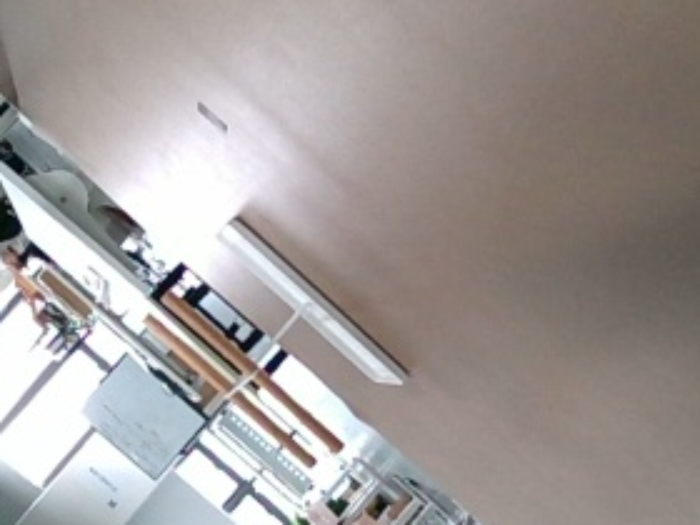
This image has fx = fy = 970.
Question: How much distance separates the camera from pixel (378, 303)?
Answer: About 84.6 cm.

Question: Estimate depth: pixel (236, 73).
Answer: About 62.6 cm.

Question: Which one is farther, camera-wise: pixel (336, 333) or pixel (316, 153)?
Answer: Pixel (336, 333).

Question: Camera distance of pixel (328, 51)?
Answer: About 50.7 cm.

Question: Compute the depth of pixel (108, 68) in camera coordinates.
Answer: About 84.4 cm.

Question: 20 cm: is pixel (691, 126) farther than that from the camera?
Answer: Yes.

